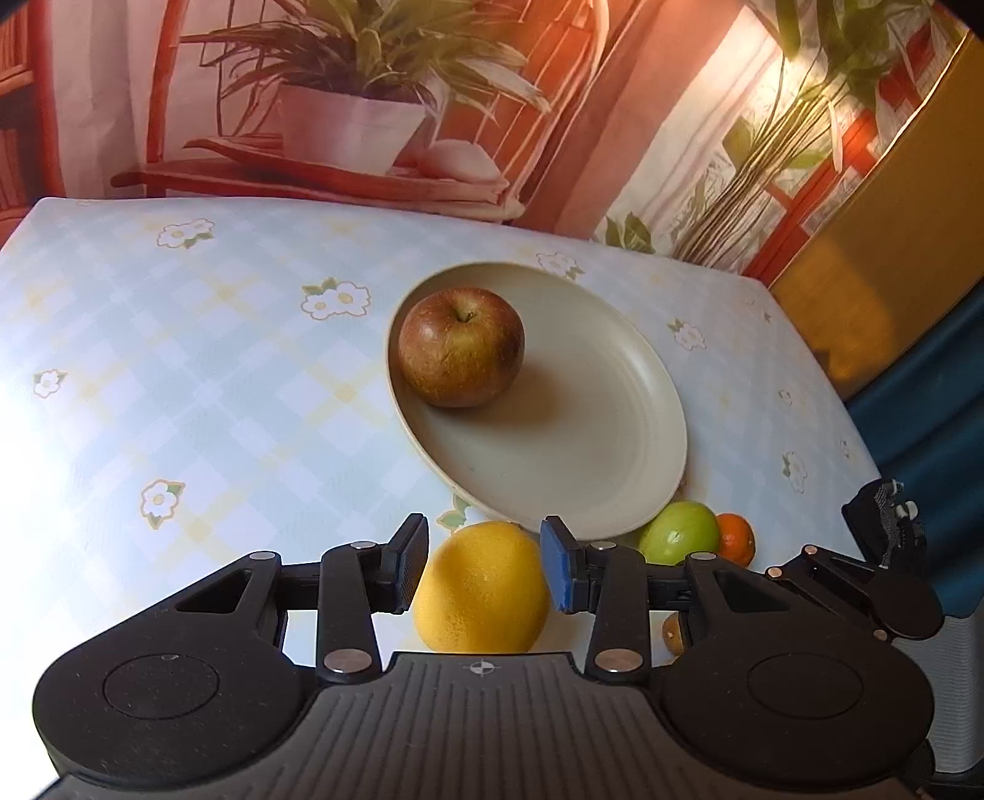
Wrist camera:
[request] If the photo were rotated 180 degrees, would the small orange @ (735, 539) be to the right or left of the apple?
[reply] left
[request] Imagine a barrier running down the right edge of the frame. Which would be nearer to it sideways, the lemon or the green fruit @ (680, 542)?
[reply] the green fruit
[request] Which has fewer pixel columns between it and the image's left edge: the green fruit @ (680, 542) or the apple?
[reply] the apple
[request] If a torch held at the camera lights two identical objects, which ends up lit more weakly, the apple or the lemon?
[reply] the apple
